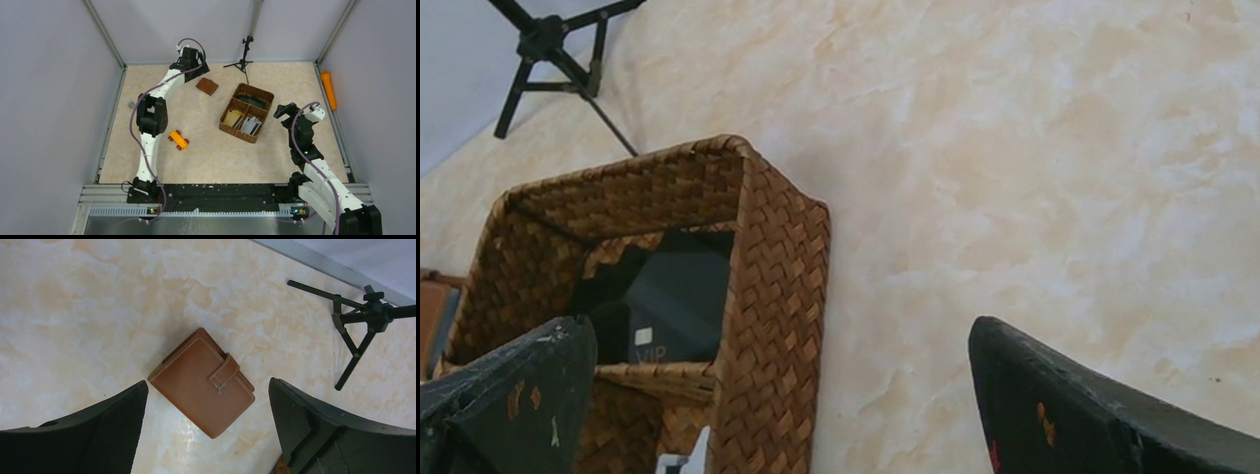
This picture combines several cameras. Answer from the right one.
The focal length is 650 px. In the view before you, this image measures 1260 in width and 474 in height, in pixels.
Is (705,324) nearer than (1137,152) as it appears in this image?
No

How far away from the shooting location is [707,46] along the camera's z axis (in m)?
0.468

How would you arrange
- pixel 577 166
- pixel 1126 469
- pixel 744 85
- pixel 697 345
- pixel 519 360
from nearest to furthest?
pixel 1126 469, pixel 519 360, pixel 697 345, pixel 744 85, pixel 577 166

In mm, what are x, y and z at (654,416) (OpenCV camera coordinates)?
(-100, 96, 339)

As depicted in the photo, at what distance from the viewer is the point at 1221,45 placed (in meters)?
0.300

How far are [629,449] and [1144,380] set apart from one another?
0.240 meters

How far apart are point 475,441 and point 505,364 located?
1.7 cm

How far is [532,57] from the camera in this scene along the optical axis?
472mm

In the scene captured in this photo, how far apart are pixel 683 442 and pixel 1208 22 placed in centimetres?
32.5

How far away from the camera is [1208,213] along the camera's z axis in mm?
272

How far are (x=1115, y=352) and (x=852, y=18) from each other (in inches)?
10.16

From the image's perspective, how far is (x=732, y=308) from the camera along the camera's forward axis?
25.9 centimetres

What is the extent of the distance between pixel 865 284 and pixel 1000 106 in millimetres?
114

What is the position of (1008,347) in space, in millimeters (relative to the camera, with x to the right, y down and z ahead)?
(32, 21, 126)

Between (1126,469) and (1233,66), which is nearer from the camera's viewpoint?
(1126,469)

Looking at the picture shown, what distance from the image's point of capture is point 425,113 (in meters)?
0.566

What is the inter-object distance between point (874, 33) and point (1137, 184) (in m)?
0.184

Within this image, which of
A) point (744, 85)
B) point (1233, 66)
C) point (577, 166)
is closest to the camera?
point (1233, 66)

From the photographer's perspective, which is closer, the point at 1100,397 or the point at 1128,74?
the point at 1100,397

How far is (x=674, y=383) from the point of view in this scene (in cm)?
28.9

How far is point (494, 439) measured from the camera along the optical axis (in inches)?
3.75

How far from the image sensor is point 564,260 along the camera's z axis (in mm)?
408

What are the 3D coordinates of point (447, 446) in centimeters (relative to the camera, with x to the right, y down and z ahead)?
(-5.3, 2.8, 8.2)
